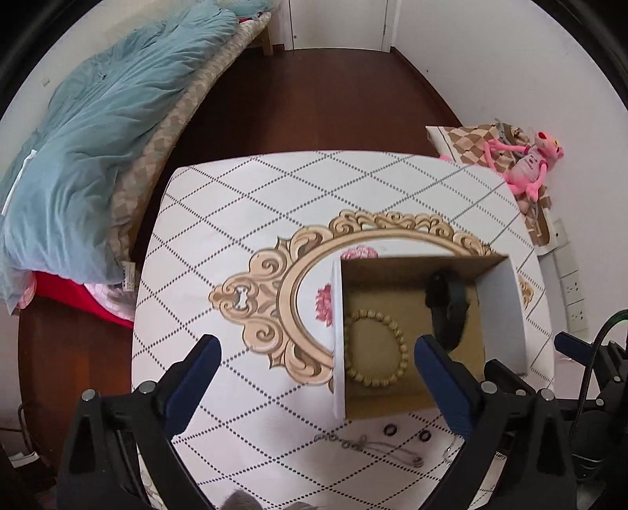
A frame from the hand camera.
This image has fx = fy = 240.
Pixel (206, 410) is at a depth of 20.2 centimetres.
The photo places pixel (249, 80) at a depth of 124.2 centimetres.
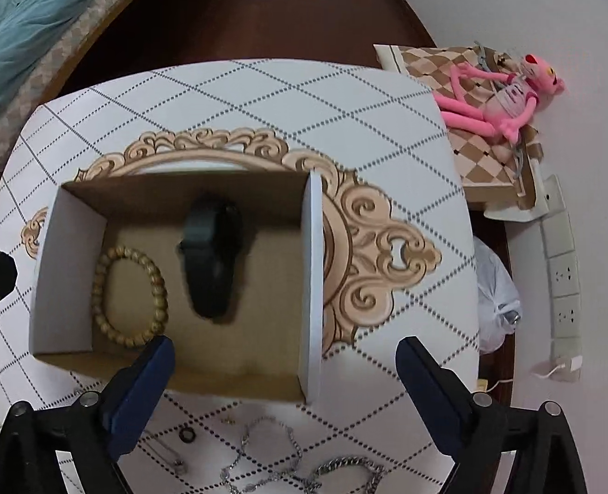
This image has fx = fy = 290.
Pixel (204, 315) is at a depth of 17.3 centimetres.
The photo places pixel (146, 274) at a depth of 19.8 centimetres.
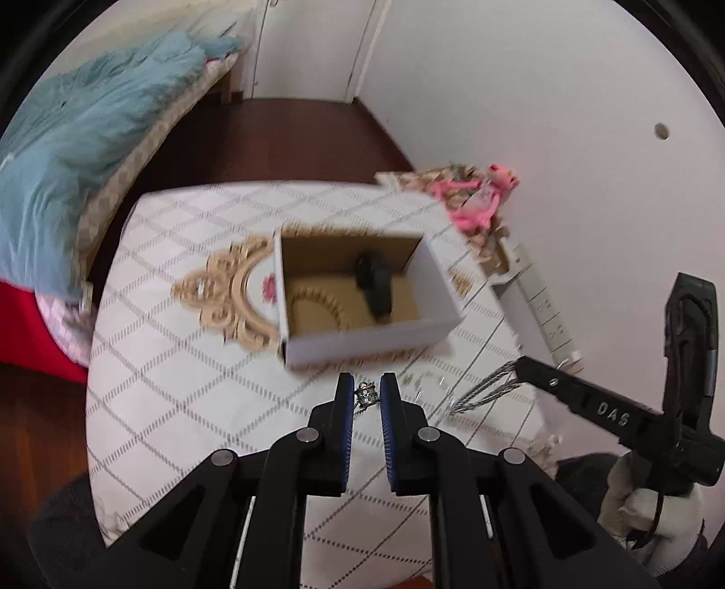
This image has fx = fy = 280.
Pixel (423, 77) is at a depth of 107.5 centimetres.
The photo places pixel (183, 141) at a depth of 115.5 centimetres.
